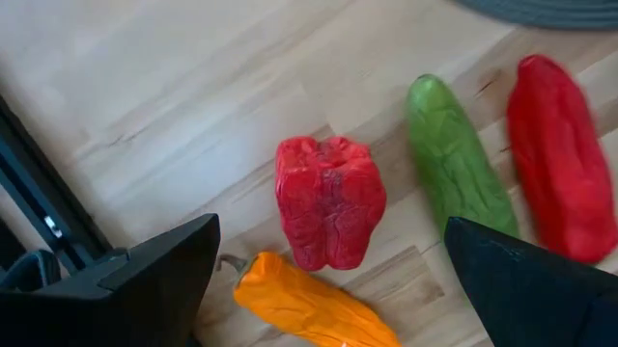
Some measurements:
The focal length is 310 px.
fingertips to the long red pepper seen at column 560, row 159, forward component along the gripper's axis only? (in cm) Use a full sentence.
Projected onto the approach axis, the distance from the fingertips to the long red pepper seen at column 560, row 159 comes to 7.0 centimeters.
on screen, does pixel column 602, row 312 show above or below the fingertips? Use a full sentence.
Pixel column 602, row 312 appears below the fingertips in the camera image.
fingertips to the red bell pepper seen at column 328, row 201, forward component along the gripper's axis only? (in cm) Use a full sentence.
Projected onto the approach axis, the distance from the fingertips to the red bell pepper seen at column 328, row 201 comes to 4.5 centimeters.
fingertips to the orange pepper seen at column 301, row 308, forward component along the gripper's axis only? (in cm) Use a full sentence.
Projected onto the approach axis, the distance from the fingertips to the orange pepper seen at column 301, row 308 comes to 5.5 centimeters.
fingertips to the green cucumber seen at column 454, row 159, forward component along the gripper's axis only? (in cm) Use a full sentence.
Projected onto the approach axis, the distance from the fingertips to the green cucumber seen at column 454, row 159 comes to 6.6 centimeters.
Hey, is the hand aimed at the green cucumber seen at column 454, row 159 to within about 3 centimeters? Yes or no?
No.
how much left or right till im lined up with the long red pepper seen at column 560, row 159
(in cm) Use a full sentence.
Seen from the wrist camera, the long red pepper seen at column 560, row 159 is offset from the fingertips by 12.9 centimeters to the right.
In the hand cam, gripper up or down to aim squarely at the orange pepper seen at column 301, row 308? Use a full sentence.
In the camera picture, the jaws need to travel toward the orange pepper seen at column 301, row 308 by going down.
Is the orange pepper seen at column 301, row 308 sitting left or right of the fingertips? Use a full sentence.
Relative to the gripper, the orange pepper seen at column 301, row 308 is on the left.
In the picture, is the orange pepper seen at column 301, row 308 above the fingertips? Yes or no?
No.
